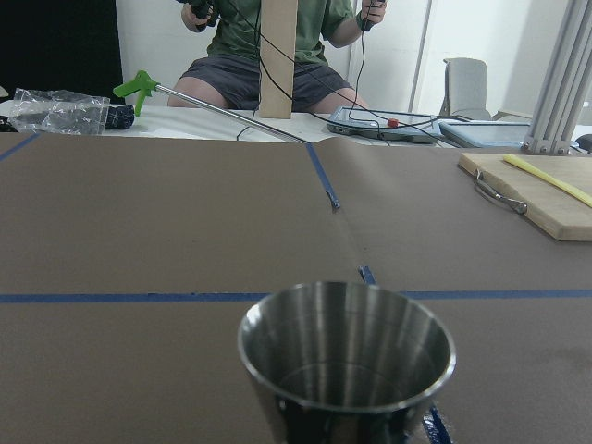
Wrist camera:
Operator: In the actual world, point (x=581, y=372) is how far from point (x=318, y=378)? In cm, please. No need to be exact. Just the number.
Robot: 18
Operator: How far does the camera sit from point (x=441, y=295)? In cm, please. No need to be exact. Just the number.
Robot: 33
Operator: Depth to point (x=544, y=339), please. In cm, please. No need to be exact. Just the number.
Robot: 29
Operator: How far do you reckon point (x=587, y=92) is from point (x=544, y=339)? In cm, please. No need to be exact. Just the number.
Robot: 54
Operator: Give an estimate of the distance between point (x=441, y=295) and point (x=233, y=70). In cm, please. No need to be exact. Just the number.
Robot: 129
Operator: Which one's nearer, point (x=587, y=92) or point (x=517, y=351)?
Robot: point (x=517, y=351)
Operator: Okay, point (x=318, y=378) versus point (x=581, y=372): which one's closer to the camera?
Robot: point (x=318, y=378)
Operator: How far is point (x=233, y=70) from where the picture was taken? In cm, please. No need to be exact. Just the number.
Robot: 144
